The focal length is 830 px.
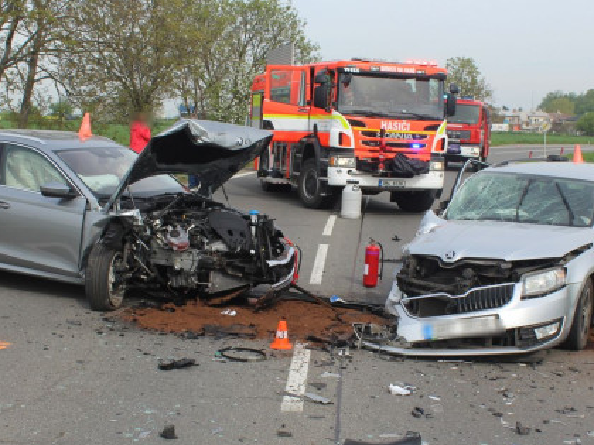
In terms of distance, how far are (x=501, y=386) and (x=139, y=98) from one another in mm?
22334

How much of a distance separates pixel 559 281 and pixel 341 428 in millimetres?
2512

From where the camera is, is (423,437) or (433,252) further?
(433,252)

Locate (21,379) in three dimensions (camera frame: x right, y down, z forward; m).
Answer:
(-1.88, 1.07, 5.66)

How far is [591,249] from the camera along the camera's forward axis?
6945mm

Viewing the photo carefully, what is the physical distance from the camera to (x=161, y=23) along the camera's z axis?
26387 millimetres

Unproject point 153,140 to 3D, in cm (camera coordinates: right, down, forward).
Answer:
(-131, -75, 760)

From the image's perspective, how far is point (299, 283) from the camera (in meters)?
9.37

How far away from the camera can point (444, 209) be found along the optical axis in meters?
8.40

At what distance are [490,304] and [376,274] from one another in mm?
2948

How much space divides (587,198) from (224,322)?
3.52 meters

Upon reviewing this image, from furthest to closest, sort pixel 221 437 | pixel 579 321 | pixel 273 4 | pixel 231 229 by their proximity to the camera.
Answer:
1. pixel 273 4
2. pixel 231 229
3. pixel 579 321
4. pixel 221 437

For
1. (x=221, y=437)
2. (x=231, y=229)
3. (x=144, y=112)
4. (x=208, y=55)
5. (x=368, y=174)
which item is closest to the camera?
(x=221, y=437)

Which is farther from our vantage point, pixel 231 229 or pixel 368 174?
pixel 368 174

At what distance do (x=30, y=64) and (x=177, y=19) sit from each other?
6.77 meters

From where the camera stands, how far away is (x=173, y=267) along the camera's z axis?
768 centimetres

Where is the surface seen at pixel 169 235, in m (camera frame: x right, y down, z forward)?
(-1.18, 0.12, 7.66)

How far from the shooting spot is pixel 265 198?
20000 mm

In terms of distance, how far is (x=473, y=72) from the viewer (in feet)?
215

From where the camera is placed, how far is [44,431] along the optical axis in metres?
4.71

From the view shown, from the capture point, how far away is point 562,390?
587 cm

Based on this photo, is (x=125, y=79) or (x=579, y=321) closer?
(x=579, y=321)

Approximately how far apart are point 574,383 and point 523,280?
87cm
